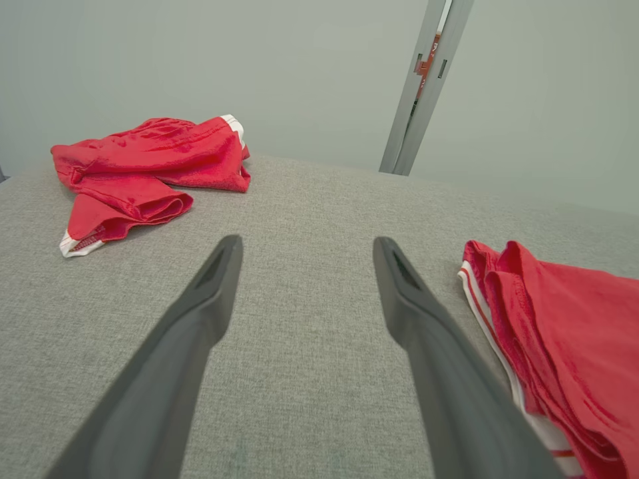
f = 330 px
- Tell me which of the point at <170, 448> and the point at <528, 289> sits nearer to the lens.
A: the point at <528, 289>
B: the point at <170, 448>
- B
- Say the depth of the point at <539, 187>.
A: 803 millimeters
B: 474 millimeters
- A
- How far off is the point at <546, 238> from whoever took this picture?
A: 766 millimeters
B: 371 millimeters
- B
